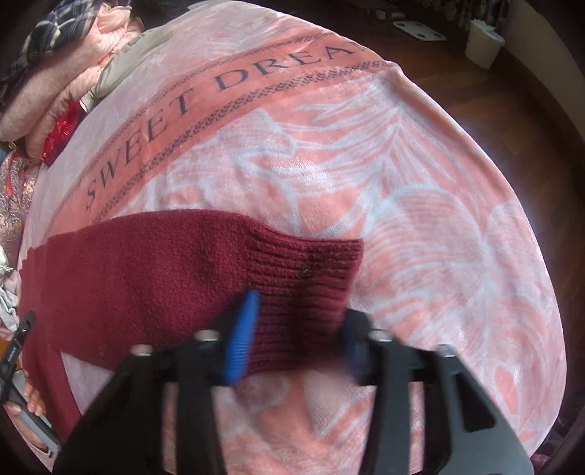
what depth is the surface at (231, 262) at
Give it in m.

0.118m

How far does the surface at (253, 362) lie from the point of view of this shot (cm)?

10.5cm

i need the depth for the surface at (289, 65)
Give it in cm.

16.4cm

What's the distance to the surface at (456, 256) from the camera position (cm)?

10.2cm

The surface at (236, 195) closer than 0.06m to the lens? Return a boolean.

false

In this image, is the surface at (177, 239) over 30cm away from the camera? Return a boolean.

false

